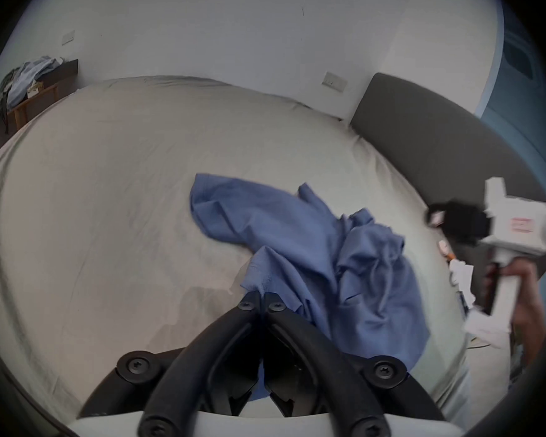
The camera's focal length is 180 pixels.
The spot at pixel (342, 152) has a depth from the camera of 60.0 centimeters.
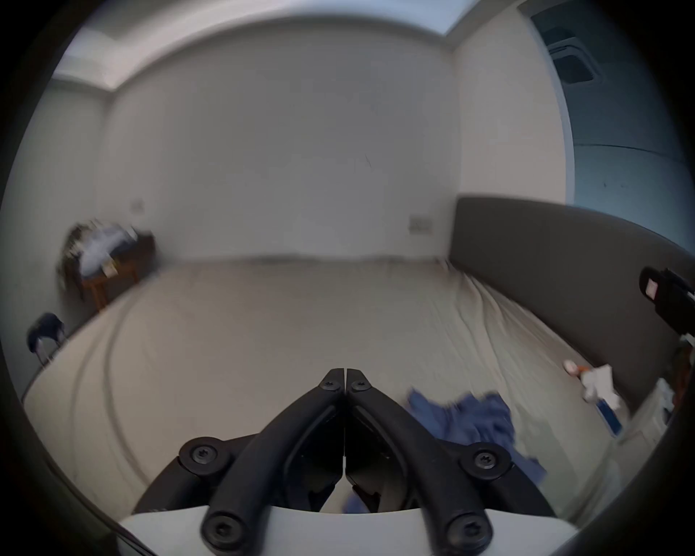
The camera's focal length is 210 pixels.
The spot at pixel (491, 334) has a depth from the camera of 55.5 centimeters.
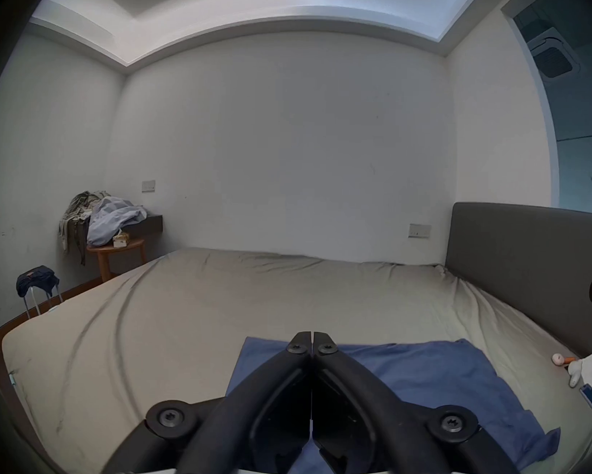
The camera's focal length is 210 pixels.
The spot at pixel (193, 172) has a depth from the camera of 141.5 centimeters.
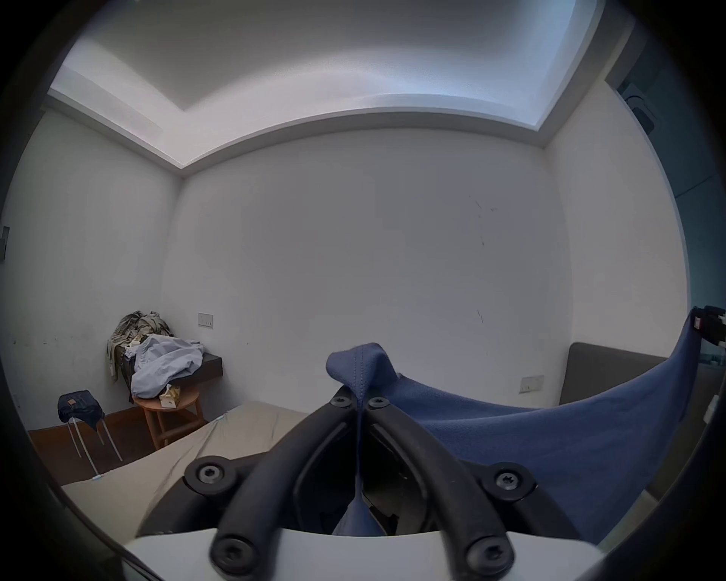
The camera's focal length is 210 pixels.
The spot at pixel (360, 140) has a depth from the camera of 120.4 centimeters.
